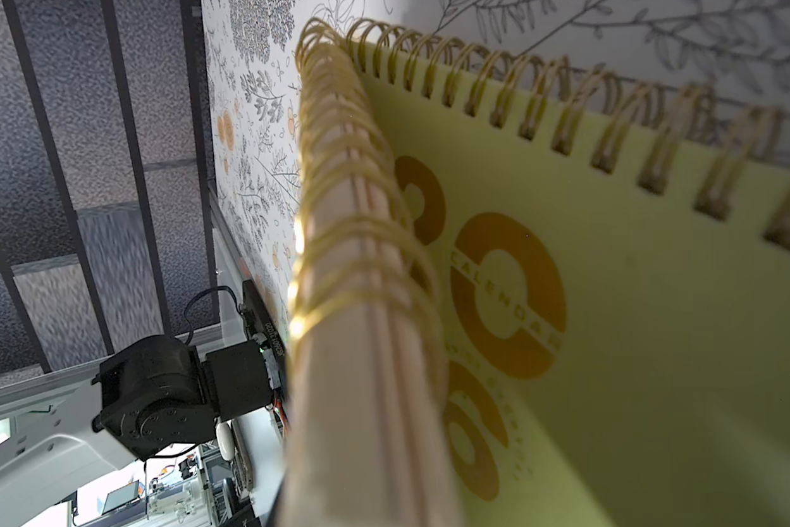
### left or right of the jaws: the gold spiral at pixel (685, 120)
Right

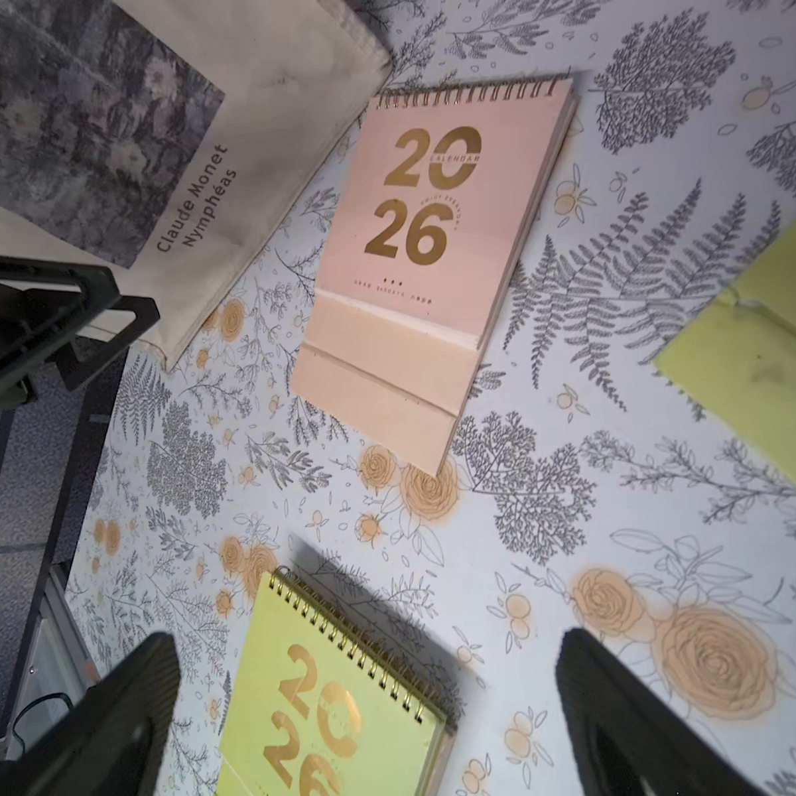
### left or right of the jaws: the peach calendar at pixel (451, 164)
Right

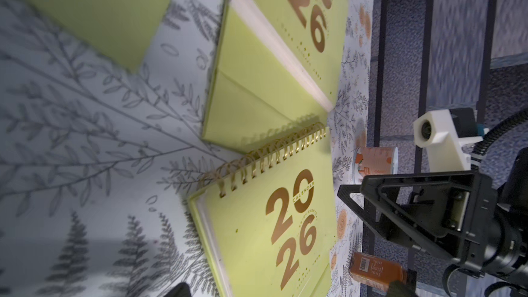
### left or right of the jaws: the barcode
Right

